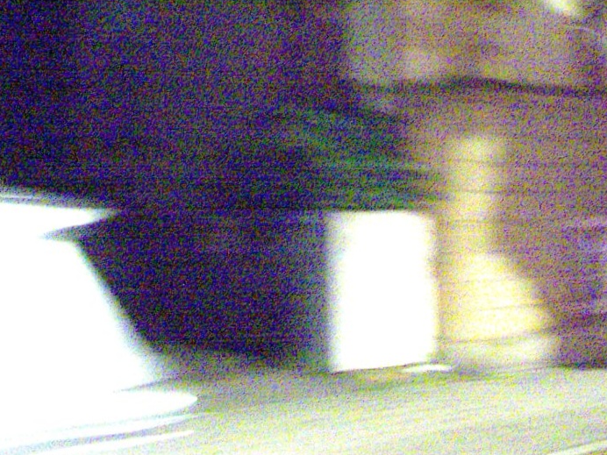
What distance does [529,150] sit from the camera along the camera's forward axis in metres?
8.35

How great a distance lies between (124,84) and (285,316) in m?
7.31

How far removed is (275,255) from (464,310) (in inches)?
78.4

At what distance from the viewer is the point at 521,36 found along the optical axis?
8.30 m

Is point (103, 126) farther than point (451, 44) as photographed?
Yes

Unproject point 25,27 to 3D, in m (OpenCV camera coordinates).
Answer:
(-7.51, -5.25, 24.57)

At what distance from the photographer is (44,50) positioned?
24.2 meters

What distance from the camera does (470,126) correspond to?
794 cm

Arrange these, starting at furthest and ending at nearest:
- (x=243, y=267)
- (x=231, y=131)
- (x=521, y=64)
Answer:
(x=231, y=131)
(x=243, y=267)
(x=521, y=64)

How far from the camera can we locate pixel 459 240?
799 cm

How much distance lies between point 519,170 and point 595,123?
49.2 inches

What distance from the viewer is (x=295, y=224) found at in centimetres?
846

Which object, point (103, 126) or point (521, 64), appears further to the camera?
point (103, 126)

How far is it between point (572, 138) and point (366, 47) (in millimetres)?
2311

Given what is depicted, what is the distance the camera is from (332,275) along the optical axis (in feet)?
25.8

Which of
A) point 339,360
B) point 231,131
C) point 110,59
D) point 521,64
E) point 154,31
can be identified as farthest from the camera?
point 110,59

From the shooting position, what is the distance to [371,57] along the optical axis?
8982 millimetres

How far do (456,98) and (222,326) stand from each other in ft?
12.1

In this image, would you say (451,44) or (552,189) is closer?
(451,44)

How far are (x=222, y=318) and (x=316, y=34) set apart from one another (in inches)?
130

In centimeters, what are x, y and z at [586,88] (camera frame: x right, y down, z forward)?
(291, -137, 869)

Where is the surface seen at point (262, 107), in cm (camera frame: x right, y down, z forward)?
(-48, -142, 1081)

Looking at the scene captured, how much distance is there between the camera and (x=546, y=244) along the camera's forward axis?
852 centimetres
